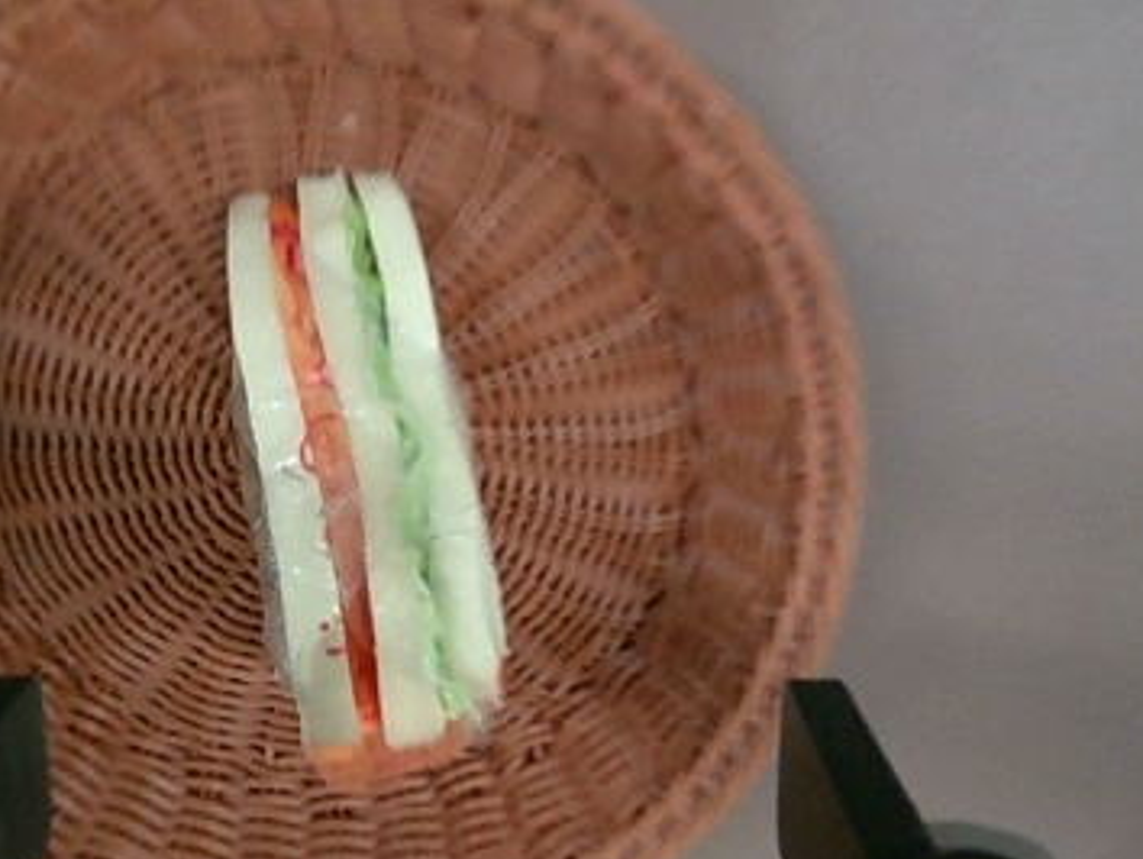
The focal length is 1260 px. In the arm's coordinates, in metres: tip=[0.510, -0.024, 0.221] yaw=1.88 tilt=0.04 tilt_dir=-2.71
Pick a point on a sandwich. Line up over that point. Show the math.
Sandwich: at (363, 469)
Spot straight below the gripper: (464, 449)
Offset right in the picture ≈ -0.023 m
Offset up in the picture ≈ -0.002 m
Picture right, in the arm's axes = (cos(yaw), sin(yaw)) = (cos(1.88), sin(1.88)) = (-0.304, 0.953)
Picture up, in the arm's axes = (-sin(yaw), cos(yaw)) = (-0.953, -0.304)
Move = offset right · picture right + offset up · picture up = -0.023 · (-0.304, 0.953) + (-0.002) · (-0.953, -0.304) = (0.009, -0.021) m
Goal = tip + move = (0.510, -0.024) + (0.009, -0.021) = (0.519, -0.045) m
Distance to move = √(0.009² + (-0.021)²) = 0.023 m
Already lined up (within 0.02 m)? 0.023 ≥ 0.02, so no
